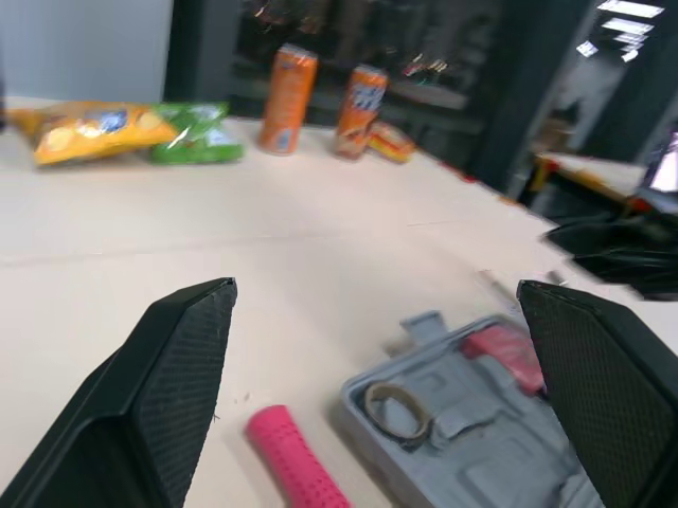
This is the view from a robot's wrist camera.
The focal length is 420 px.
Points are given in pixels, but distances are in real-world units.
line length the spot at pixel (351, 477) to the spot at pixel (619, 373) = 6.5in
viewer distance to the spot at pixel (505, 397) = 11.1in
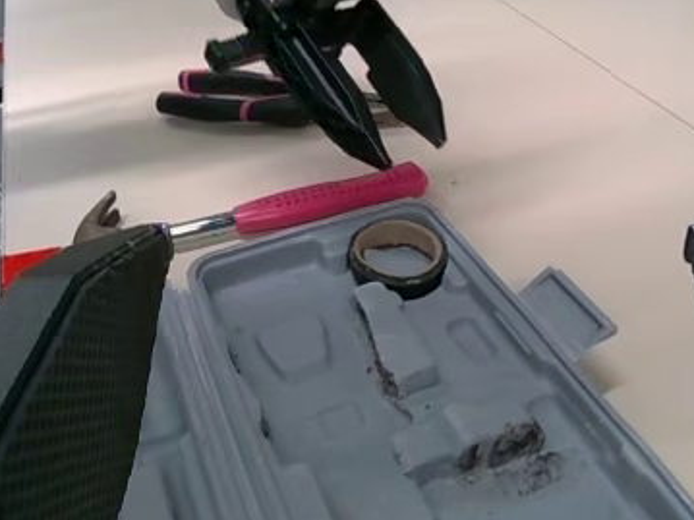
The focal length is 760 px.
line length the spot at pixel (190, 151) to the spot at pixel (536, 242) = 8.3in
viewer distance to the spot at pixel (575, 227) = 14.3in
